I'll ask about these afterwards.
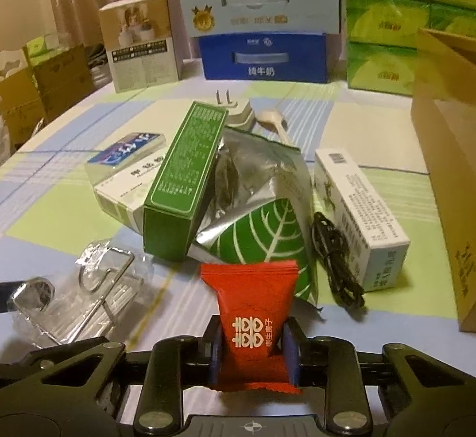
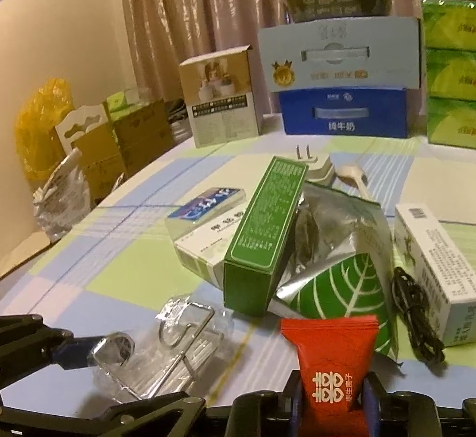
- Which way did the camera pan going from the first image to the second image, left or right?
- left
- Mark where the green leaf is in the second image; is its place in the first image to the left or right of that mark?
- left
